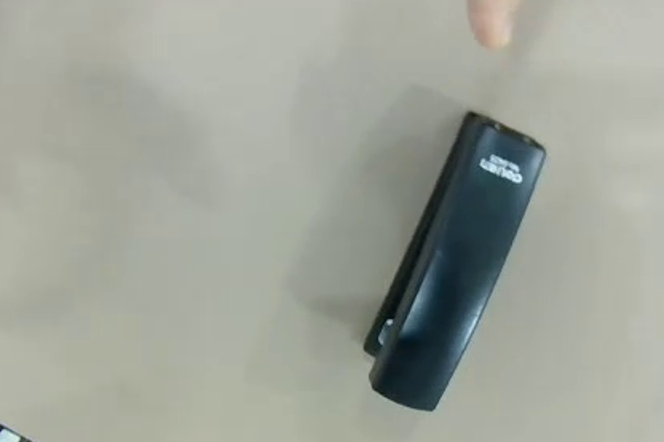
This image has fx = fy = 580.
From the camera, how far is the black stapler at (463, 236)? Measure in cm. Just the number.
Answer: 20.9
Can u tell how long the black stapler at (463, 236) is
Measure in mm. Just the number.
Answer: 114
